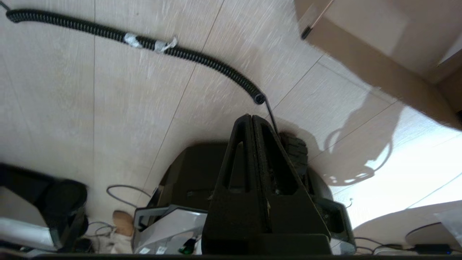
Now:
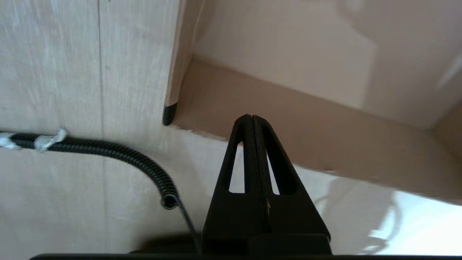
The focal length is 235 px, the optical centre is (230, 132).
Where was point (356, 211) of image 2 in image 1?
[362, 143]
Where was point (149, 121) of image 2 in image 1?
[242, 43]
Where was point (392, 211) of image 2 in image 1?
[387, 147]
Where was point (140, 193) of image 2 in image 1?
[209, 101]
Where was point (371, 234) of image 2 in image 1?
[367, 163]
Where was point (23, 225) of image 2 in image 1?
[103, 115]
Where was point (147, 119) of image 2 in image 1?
[242, 42]
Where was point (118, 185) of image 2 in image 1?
[195, 92]
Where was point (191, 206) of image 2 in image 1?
hidden
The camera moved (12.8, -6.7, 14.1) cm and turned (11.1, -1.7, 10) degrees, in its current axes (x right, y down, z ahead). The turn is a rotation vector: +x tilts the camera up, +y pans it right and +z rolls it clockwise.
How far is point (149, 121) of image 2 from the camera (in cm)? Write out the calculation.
In image 1: (242, 43)
Lens distortion: small
Corrected for the turn = (242, 43) rotated by (-11.1, 1.7, -10) degrees = (237, 91)
Disparity in x = 237 - 149 = 88 px
Pixels from centre = 237 - 230 = 7 px
Depth = (focal length * move right - pixels from centre * move ahead) / disparity = (235 * 12.8 - 7 * 14.1) / 88 = (3008 - 98.7) / 88 = 2909.3 / 88 = 33.1 cm
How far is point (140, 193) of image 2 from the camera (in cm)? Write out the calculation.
In image 1: (209, 101)
Lens distortion: small
Corrected for the turn = (209, 101) rotated by (-11.1, 1.7, -10) degrees = (215, 150)
Disparity in x = 215 - 140 = 75 px
Pixels from centre = 215 - 230 = -15 px
Depth = (focal length * move right - pixels from centre * move ahead) / disparity = (235 * 12.8 - (-15) * 14.1) / 75 = (3008 - (-211.5)) / 75 = 3219.5 / 75 = 42.9 cm
